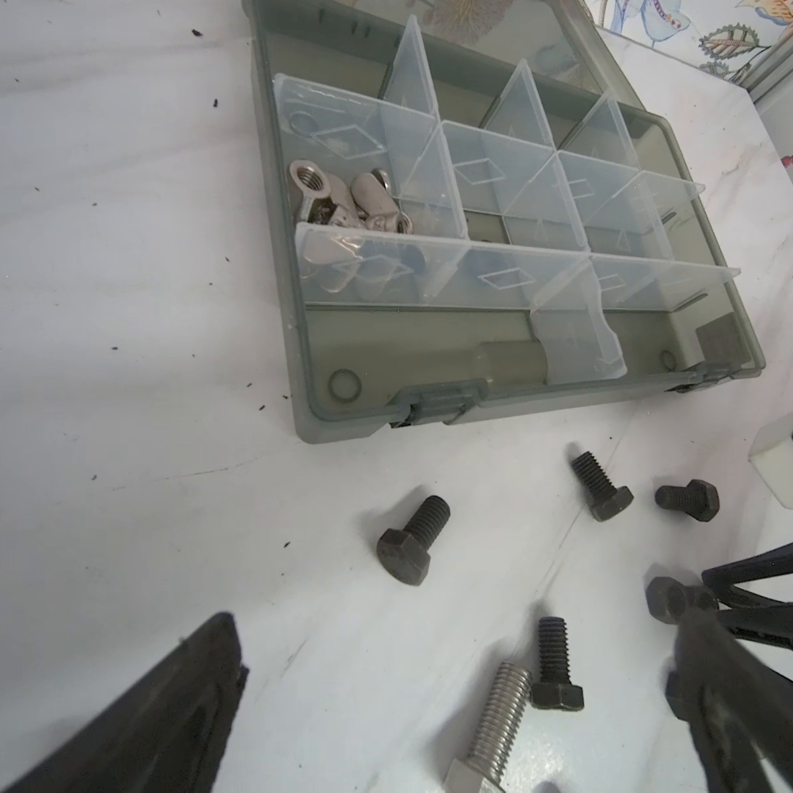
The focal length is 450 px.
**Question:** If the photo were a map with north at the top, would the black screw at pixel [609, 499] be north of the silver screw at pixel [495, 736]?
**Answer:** Yes

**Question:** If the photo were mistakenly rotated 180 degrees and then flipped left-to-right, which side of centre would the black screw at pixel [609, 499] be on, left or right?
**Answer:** Right

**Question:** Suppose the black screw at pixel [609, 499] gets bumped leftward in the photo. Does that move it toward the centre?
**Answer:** Yes

